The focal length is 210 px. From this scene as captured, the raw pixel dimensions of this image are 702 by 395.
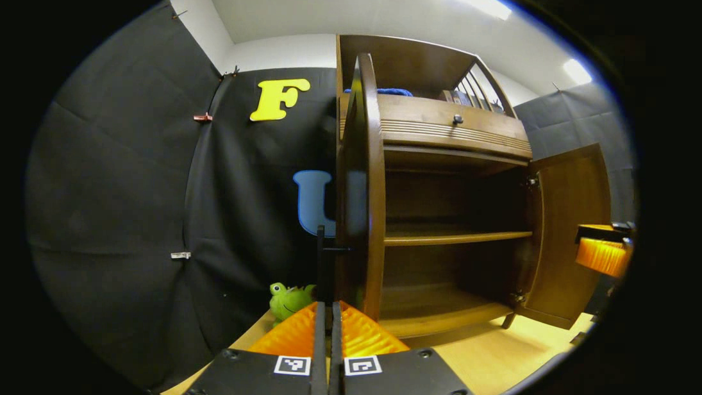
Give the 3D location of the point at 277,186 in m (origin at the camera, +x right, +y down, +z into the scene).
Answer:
(-0.312, -0.057, 0.840)

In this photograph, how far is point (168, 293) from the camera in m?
0.47

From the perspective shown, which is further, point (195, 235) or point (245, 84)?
point (245, 84)

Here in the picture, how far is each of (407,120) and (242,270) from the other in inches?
35.27

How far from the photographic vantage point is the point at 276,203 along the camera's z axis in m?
0.83

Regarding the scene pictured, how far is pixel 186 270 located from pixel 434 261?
3.582 ft

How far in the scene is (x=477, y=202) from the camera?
2.408ft

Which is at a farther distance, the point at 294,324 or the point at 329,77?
the point at 329,77

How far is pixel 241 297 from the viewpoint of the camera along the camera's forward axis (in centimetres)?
74.8

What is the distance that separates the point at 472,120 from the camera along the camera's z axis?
44.1 cm

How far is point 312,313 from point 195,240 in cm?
88.9

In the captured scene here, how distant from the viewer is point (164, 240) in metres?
0.53

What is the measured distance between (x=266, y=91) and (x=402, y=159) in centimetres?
86.0

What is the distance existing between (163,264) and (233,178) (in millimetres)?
525

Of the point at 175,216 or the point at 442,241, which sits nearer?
the point at 442,241

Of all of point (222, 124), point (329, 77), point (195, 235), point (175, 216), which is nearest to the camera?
point (175, 216)

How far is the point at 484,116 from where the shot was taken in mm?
447

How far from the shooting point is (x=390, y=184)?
2.509 ft

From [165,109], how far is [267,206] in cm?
67.7

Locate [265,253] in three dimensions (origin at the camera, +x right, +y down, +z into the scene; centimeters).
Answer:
(-36.7, 27.6, 79.9)

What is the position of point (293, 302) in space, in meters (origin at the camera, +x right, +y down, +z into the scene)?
(-0.147, 0.319, 0.468)

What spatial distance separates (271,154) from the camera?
0.85 metres

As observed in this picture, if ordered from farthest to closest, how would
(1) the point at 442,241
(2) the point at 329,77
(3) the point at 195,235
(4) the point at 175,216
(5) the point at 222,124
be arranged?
(2) the point at 329,77, (5) the point at 222,124, (3) the point at 195,235, (4) the point at 175,216, (1) the point at 442,241
